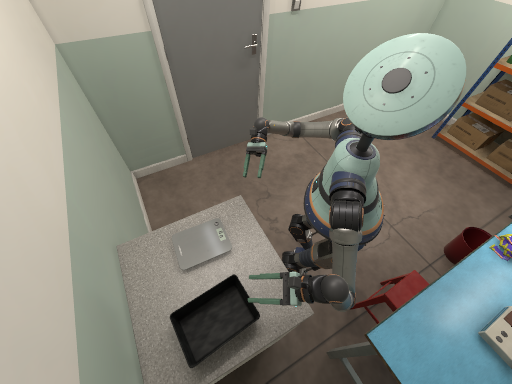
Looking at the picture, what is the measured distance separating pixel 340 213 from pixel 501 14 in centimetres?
326.8

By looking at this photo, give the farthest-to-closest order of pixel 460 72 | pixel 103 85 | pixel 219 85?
pixel 219 85
pixel 103 85
pixel 460 72

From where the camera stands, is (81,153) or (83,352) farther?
(81,153)

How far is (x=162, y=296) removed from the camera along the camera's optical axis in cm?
84.8

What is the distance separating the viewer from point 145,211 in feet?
6.688

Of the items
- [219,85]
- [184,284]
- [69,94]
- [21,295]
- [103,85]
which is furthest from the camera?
[219,85]

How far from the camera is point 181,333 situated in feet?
2.476

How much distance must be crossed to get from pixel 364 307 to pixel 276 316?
98.9 cm

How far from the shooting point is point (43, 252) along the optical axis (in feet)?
1.631

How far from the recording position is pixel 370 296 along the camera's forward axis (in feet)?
5.050

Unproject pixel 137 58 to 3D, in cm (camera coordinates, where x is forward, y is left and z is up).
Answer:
(158.9, 81.8, 92.1)

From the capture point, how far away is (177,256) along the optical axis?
92.3cm

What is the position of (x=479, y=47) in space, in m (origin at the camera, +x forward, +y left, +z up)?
(2.516, -2.442, 1.579)

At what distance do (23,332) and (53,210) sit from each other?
1.092 feet

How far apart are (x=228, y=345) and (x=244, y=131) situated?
2.160 meters

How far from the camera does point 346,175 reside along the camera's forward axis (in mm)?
775

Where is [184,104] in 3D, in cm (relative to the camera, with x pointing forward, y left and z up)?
(199.8, 62.1, 75.9)

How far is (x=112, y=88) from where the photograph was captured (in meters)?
1.645

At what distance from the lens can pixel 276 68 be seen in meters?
2.184

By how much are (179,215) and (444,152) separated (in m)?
3.037

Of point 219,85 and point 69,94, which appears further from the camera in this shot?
point 219,85

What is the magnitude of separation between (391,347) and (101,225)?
3.954 ft

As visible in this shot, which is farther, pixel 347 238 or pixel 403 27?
pixel 403 27
